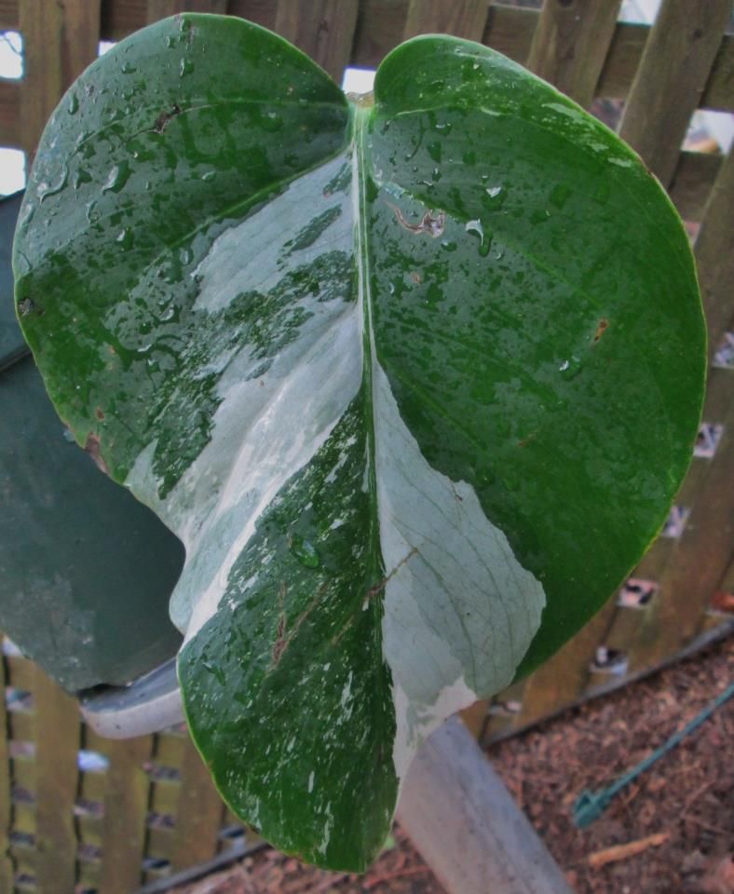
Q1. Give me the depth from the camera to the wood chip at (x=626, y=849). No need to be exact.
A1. 38 in.

